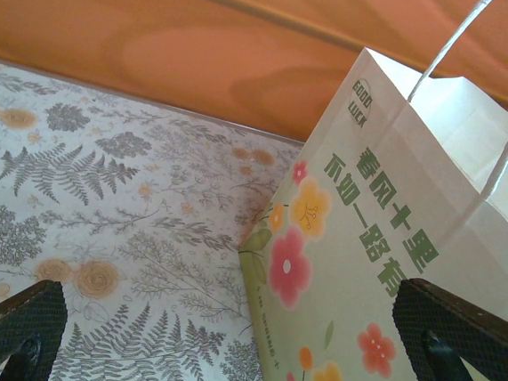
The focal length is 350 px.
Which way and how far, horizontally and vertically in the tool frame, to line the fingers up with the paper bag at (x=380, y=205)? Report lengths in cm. right by 9.4 cm; down by 3.8 cm
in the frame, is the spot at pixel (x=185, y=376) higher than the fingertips no
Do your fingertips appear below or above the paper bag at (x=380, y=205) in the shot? below
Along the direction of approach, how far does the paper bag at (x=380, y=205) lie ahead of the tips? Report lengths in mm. 114 mm
